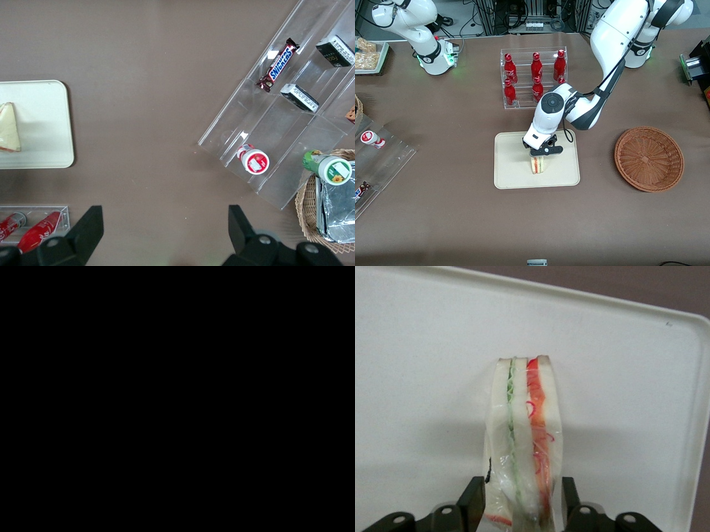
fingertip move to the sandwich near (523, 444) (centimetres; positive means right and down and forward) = [0.0, -3.0, 0.1]
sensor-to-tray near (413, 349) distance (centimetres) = 20.9
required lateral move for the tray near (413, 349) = left
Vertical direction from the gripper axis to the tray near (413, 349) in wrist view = up
